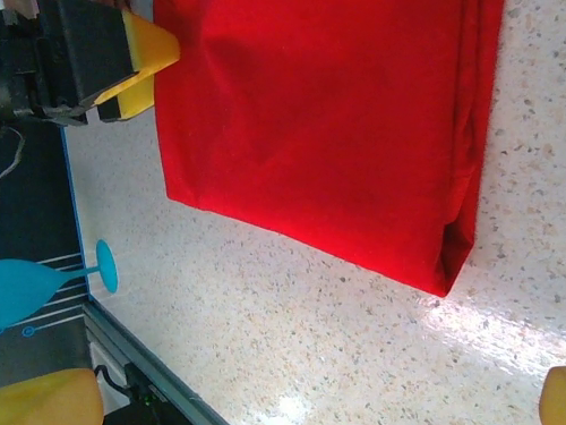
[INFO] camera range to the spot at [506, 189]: 17.1 centimeters.
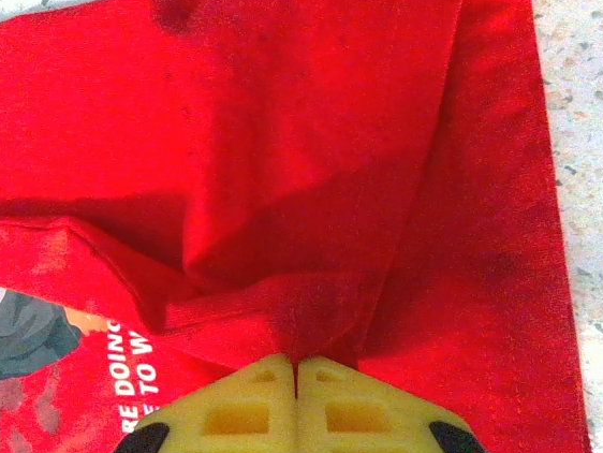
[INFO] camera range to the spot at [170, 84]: 14.1 centimeters.
